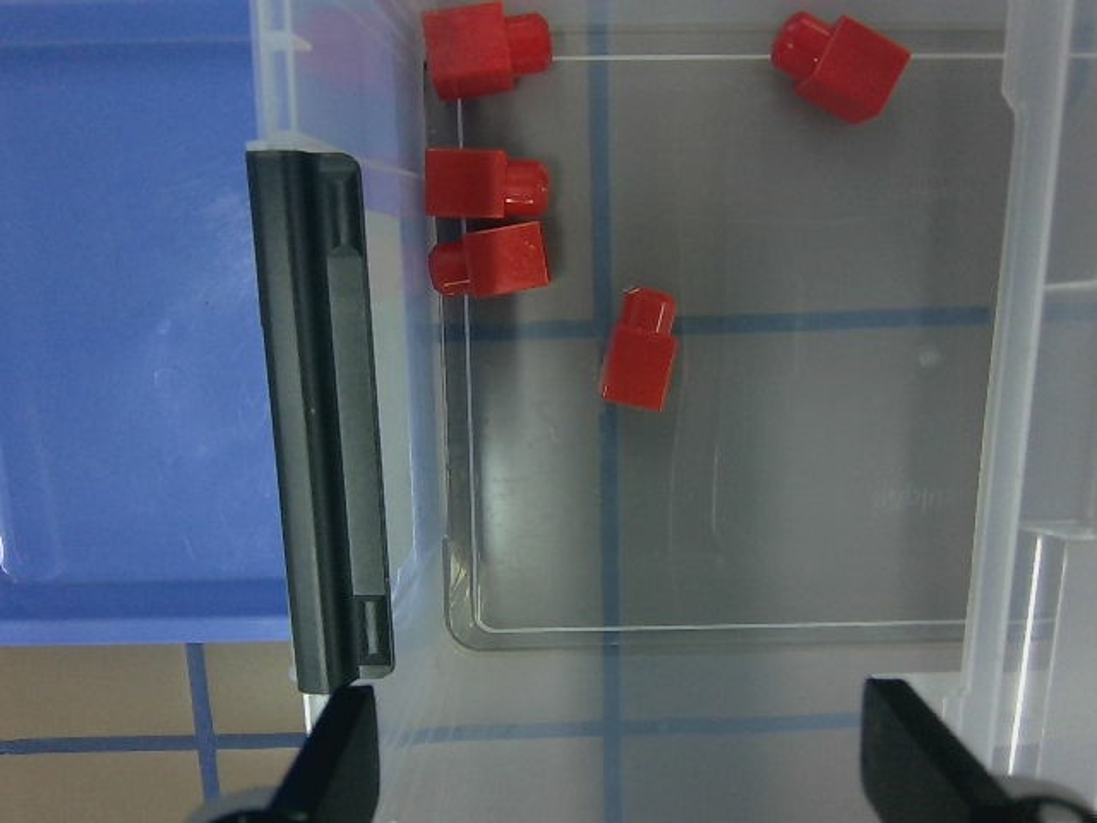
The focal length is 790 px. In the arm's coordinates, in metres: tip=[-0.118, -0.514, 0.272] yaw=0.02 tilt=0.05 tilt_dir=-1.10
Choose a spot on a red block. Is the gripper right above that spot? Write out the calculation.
Red block: at (847, 67)
Spot straight below the gripper: (569, 443)
Error right in the image ≈ 0.129 m
Error up in the image ≈ 0.180 m
Image right, in the arm's axes = (cos(yaw), sin(yaw)) = (cos(0.02), sin(0.02)) = (1.000, 0.020)
Image up, in the arm's axes = (-sin(yaw), cos(yaw)) = (-0.020, 1.000)
Move = error right × image right + error up × image up = 0.129 × (1.000, 0.020) + 0.180 × (-0.020, 1.000) = (0.125, 0.183) m
New position = tip + move = (-0.118, -0.514) + (0.125, 0.183) = (0.007, -0.331) m
Distance to move = √(0.125² + 0.183²) = 0.222 m
Lined up (within 0.02 m)? 0.222 ≥ 0.02, so no
